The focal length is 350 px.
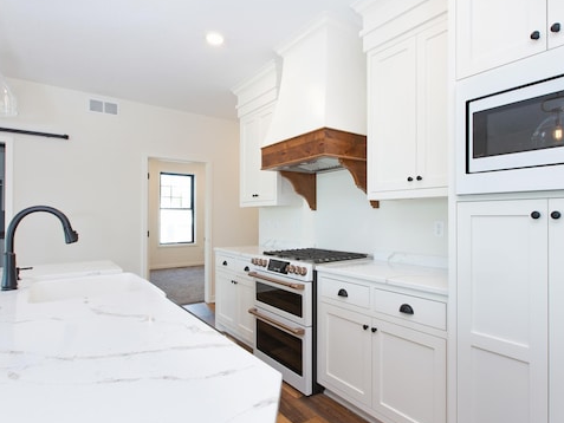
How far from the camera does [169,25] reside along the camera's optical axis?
104 inches

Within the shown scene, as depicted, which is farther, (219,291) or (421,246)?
(219,291)

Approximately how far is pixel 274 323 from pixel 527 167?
6.44 ft

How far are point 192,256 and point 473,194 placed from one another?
7.76 metres

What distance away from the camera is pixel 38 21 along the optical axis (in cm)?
268

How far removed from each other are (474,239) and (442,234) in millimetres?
761

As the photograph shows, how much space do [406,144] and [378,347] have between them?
121 centimetres

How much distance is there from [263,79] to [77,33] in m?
1.52

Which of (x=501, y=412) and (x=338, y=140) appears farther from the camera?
(x=338, y=140)

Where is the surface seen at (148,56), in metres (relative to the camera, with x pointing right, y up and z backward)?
(-1.16, 1.37, -3.17)

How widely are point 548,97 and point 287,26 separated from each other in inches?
76.1

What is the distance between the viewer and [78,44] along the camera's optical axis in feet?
9.88

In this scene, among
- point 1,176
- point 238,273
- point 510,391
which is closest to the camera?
point 510,391

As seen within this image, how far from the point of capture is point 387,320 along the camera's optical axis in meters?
1.88

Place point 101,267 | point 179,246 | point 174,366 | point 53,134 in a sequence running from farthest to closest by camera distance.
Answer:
point 179,246
point 53,134
point 101,267
point 174,366

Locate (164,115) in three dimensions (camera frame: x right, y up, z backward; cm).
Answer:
(-150, 125, -465)

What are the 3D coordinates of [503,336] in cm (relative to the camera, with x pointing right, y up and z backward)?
(91, -51, -135)

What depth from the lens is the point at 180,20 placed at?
2580 mm

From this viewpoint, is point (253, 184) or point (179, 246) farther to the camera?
point (179, 246)

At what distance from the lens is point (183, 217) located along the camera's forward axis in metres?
8.49

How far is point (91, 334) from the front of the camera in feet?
3.13

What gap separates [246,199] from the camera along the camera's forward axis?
3889 millimetres

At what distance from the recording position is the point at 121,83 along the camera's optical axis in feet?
12.6
